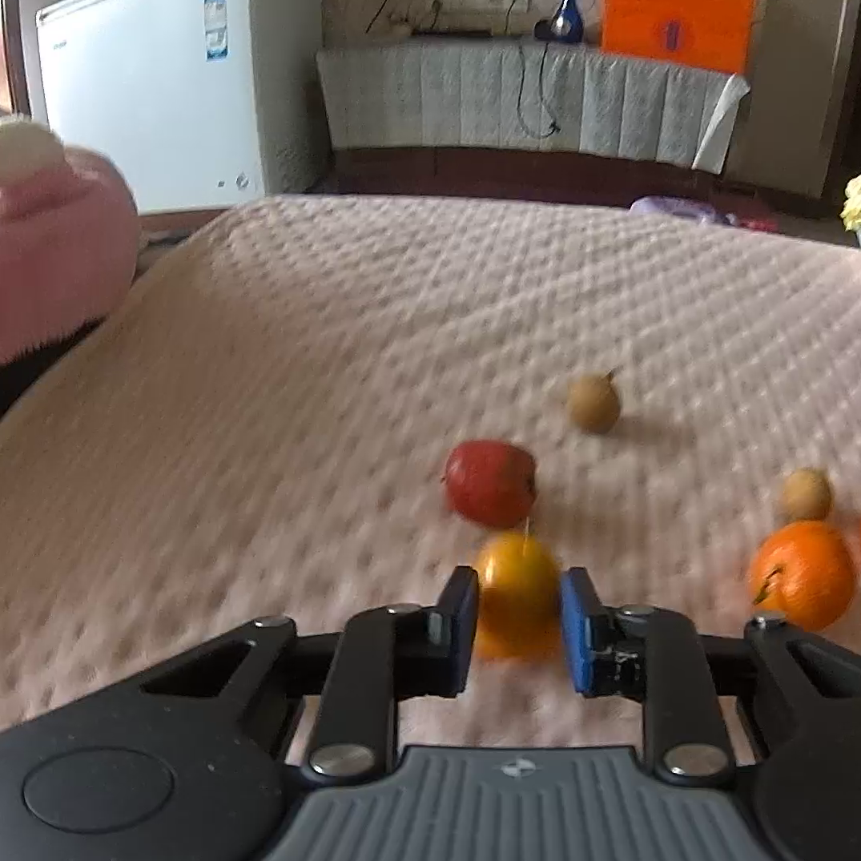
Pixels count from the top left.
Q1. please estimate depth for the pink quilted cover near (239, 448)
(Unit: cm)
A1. 25.0

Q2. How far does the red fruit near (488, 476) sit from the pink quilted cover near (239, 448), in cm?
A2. 12.2

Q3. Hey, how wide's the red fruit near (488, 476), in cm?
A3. 3.3

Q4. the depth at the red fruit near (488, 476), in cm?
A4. 21.3

